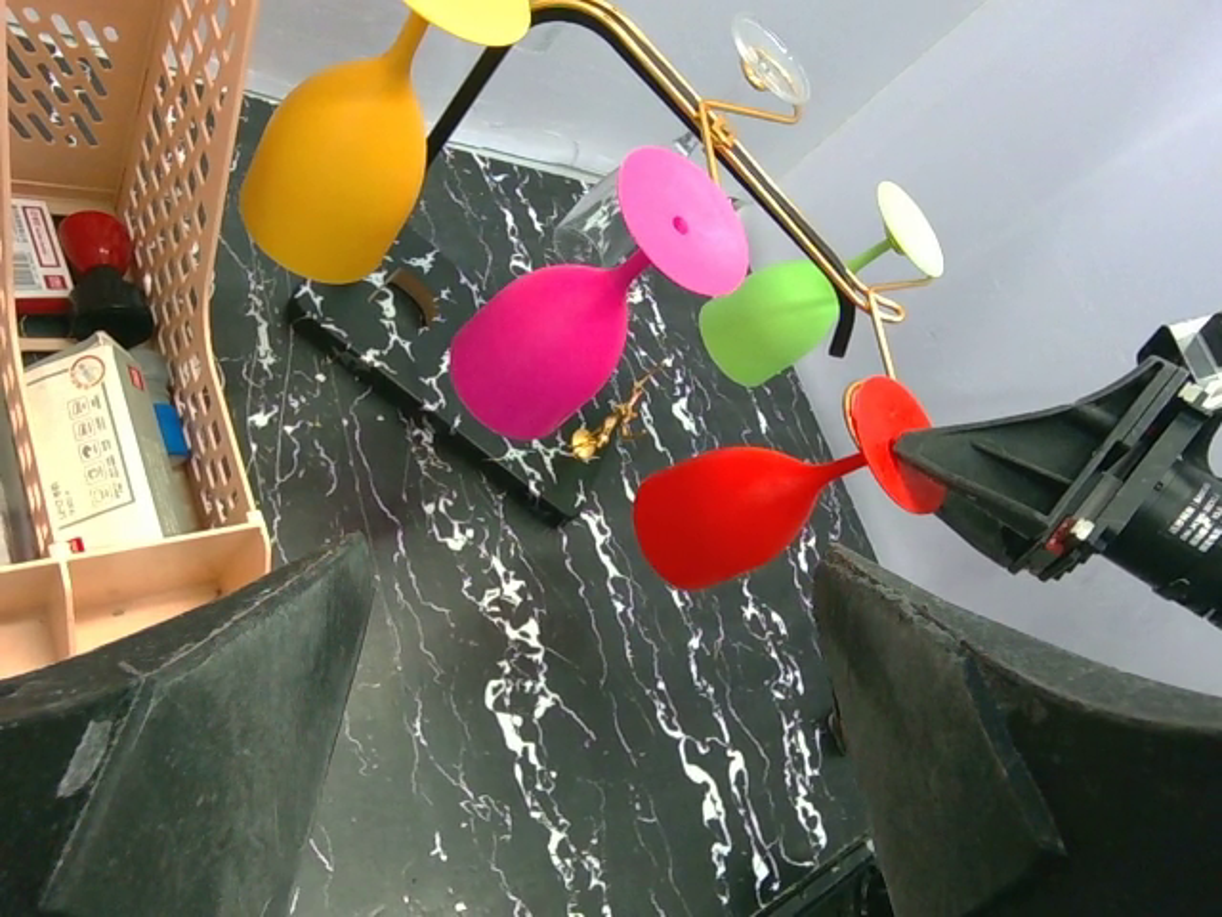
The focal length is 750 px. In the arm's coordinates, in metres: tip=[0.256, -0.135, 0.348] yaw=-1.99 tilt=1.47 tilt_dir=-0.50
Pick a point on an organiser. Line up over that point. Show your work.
Organiser: at (121, 104)
Where the gripper would land: (190, 785)
Offset right in the image ≈ -0.149 m
Offset up in the image ≈ 0.319 m
Image right, in the arm's axes = (cos(yaw), sin(yaw)) = (cos(-1.99), sin(-1.99)) = (-0.407, -0.913)
Image up, in the arm's axes = (-sin(yaw), cos(yaw)) = (0.913, -0.407)
Move = offset right × image right + offset up × image up = -0.149 × (-0.407, -0.913) + 0.319 × (0.913, -0.407) = (0.352, 0.006) m
New position = tip + move = (0.256, -0.135) + (0.352, 0.006) = (0.608, -0.129) m
Distance to move = √(0.352² + 0.006²) = 0.352 m
Already lined up (within 0.02 m)? 0.352 ≥ 0.02, so no
